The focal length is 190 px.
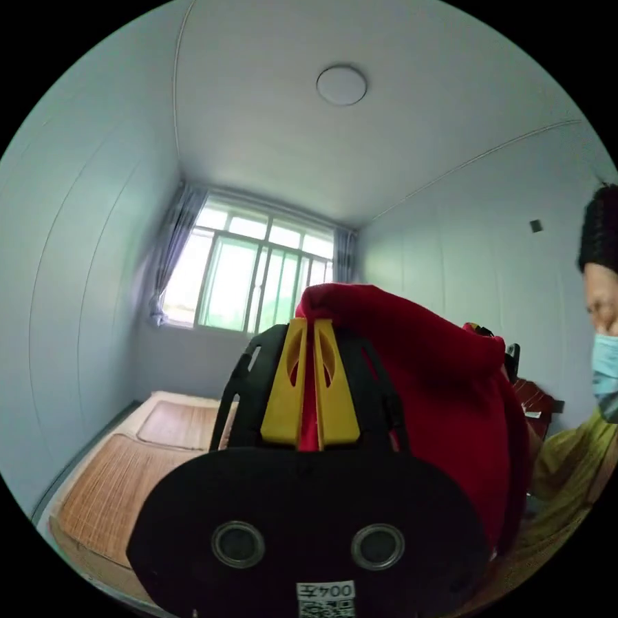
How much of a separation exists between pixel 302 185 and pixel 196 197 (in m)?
1.460

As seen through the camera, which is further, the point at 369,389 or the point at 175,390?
the point at 175,390

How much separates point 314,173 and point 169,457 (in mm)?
2889

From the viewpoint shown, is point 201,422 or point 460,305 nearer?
point 201,422

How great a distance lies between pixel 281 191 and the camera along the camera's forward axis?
2417 millimetres

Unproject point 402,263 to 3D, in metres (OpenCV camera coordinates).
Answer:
(1.140, -0.558, 2.184)

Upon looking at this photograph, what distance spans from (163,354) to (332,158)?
9.809 feet

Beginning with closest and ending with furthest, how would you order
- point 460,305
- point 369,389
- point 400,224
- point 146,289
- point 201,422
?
point 369,389
point 201,422
point 460,305
point 146,289
point 400,224

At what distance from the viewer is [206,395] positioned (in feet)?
6.750

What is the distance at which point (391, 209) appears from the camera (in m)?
2.448

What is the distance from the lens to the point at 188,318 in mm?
2155

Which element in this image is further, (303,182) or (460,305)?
(303,182)

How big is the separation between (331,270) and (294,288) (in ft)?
2.247

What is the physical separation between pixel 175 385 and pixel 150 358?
45.5 cm

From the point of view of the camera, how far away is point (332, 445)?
0.058 m

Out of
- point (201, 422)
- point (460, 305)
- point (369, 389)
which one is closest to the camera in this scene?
point (369, 389)

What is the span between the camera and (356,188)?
224.7 centimetres

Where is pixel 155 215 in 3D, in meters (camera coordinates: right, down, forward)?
(-1.817, -1.132, 1.732)

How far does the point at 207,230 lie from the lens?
2325mm

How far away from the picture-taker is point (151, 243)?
1840 millimetres

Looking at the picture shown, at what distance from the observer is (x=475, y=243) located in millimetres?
1373

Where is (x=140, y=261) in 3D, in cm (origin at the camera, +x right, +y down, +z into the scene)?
(-191.6, -57.1, 168.3)

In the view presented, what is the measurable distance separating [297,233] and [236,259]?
102.5 centimetres
